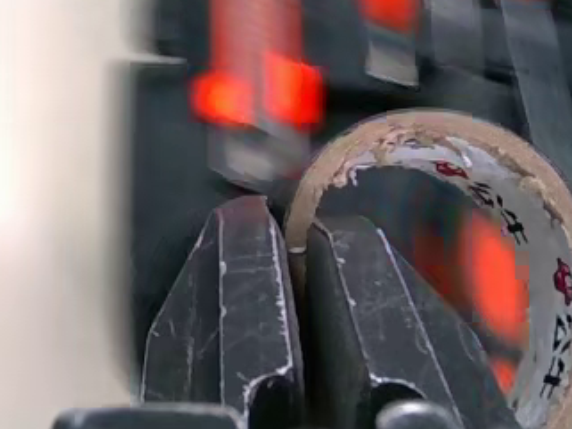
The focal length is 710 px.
What's the range from the camera to pixel 501,8? Answer: 22.5 centimeters
At what distance from the camera does pixel 195,169 appear? Answer: 19.8 centimeters
How far off is pixel 467,378 from whoever took this picture? Answer: 6.5 centimeters
From where this photo was taken, how far away is pixel 289,82? Answer: 21.4 centimeters
Straight-line distance, pixel 510,11 to pixel 289,82? Answer: 7.3 centimeters
From where this photo was taken, how far away is pixel 341,280? Answer: 7.5 centimeters
How far from the camera would you say pixel 510,11 is? Answer: 22.5 centimeters
I need the actual distance from pixel 195,169 to pixel 467,378, not the on-screen one. Answer: 14.2 centimeters
